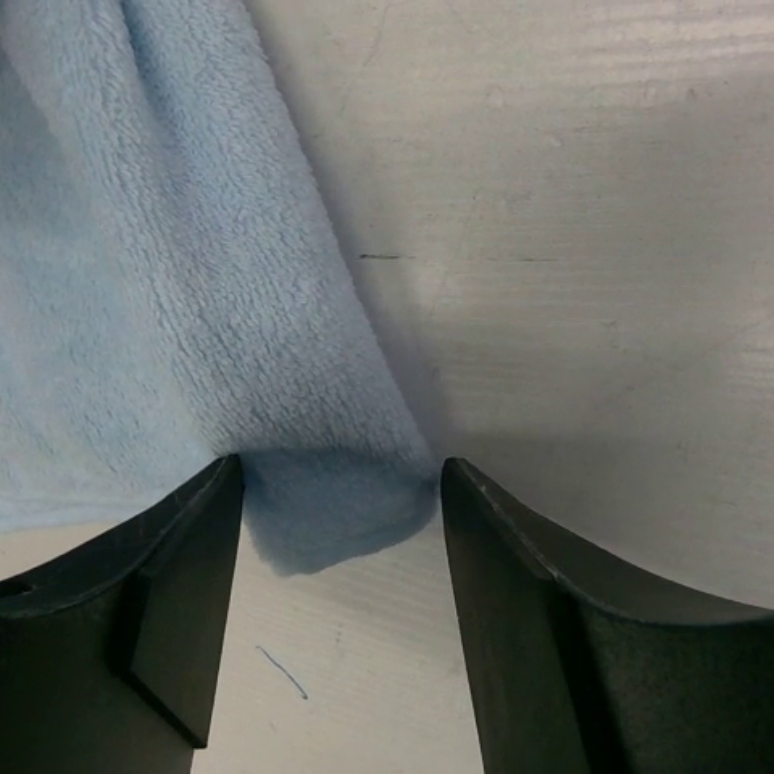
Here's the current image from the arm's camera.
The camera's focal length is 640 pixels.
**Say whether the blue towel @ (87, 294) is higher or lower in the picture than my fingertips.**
Higher

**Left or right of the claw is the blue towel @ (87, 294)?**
Left

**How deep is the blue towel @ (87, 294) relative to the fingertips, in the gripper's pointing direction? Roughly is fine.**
5 centimetres

